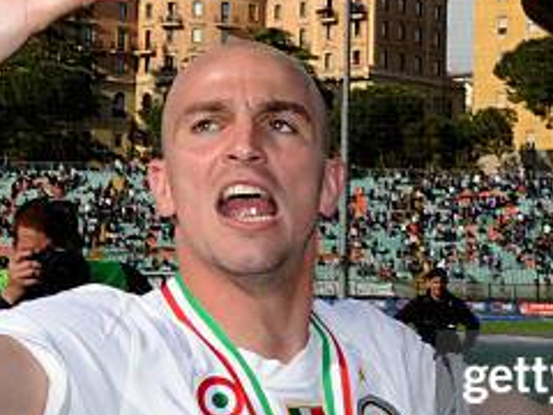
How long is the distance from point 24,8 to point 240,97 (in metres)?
0.60

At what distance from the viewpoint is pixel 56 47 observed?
80.2 m

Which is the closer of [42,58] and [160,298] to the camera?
[160,298]

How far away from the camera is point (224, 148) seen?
2240 mm

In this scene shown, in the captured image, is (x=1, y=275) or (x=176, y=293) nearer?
(x=176, y=293)

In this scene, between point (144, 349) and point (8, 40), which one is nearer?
point (8, 40)

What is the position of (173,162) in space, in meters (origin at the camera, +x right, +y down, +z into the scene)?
(-0.16, -0.07, 2.29)

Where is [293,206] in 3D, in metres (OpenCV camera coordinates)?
(0.03, 0.00, 2.25)

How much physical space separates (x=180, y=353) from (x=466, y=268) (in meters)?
47.5

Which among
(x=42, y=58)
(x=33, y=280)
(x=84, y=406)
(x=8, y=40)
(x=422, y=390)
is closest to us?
(x=8, y=40)

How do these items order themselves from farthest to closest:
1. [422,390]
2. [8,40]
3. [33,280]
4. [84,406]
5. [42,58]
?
[42,58]
[33,280]
[422,390]
[84,406]
[8,40]

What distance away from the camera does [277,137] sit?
227cm

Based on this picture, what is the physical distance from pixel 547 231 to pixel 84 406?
54.7m

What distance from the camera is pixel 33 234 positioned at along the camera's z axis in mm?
6419

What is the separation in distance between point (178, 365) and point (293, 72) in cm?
52

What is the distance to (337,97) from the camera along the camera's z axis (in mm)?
50861

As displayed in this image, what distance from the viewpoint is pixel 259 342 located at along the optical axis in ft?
7.42

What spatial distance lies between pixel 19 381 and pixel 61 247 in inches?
177

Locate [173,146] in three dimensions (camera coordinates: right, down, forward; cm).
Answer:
(-16, -10, 230)

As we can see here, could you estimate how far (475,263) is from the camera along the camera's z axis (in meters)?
50.7

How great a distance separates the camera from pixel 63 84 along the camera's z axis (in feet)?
246

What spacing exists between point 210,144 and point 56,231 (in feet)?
14.0

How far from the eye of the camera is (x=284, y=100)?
7.47 ft
